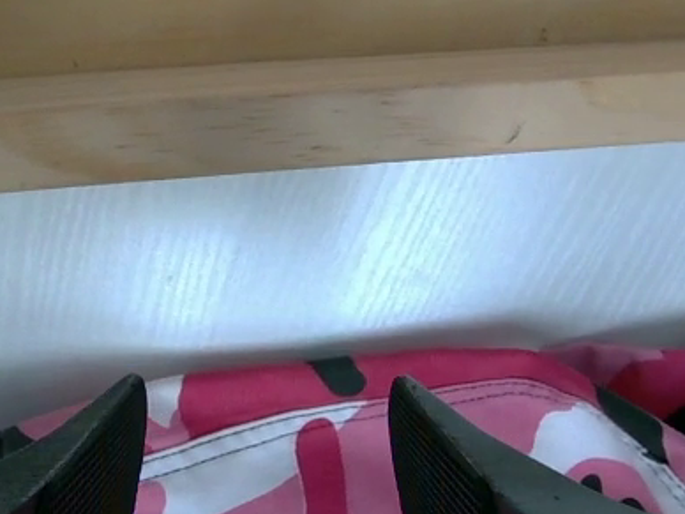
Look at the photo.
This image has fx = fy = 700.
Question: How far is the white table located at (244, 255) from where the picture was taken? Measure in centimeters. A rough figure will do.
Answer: 21 centimeters

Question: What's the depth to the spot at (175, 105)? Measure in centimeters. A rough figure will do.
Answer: 14 centimeters

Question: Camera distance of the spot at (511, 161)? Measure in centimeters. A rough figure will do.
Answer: 21 centimeters

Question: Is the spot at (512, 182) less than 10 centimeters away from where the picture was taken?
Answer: No

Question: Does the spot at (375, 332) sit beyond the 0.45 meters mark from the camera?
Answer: No

